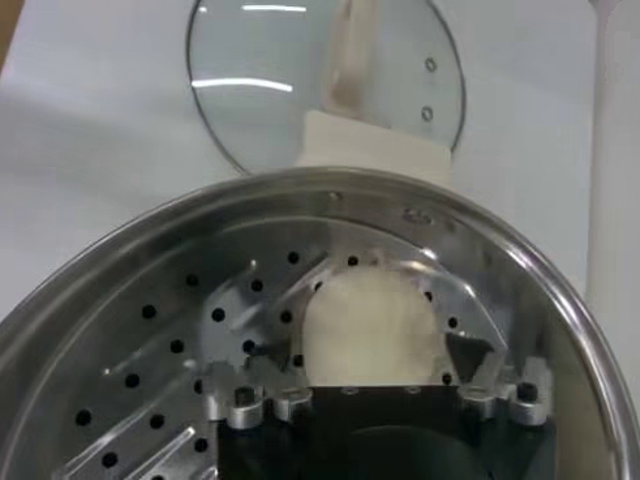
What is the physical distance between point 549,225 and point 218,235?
15.09 inches

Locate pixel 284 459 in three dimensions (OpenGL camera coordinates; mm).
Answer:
(-11, -67, -130)

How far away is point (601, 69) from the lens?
516 millimetres

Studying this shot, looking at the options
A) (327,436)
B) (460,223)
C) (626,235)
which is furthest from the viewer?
(626,235)

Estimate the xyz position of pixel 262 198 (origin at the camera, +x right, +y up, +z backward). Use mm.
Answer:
(-29, 21, -221)

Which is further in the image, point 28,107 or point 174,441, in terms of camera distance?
point 28,107

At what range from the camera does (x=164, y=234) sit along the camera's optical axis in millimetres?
213

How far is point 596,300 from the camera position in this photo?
0.466 m

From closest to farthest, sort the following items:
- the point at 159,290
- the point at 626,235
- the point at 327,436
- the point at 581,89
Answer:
the point at 327,436
the point at 159,290
the point at 626,235
the point at 581,89

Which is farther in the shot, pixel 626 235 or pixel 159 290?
pixel 626 235

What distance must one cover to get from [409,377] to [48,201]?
0.310 metres

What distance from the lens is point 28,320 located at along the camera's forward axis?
148mm

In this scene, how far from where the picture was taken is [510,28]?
1.604 ft

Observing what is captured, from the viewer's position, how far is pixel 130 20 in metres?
0.394

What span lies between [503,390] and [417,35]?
0.412 m

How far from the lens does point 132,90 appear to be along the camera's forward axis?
385 mm

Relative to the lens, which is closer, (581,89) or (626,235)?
(626,235)

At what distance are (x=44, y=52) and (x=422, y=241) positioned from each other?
0.353 meters

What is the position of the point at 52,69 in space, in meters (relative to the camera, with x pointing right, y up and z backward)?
(-0.221, 0.141, -0.373)

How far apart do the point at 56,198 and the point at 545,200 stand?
1.562ft

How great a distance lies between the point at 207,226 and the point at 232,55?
0.783 feet

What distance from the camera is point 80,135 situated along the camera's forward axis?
370 millimetres

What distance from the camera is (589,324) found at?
21.1 centimetres
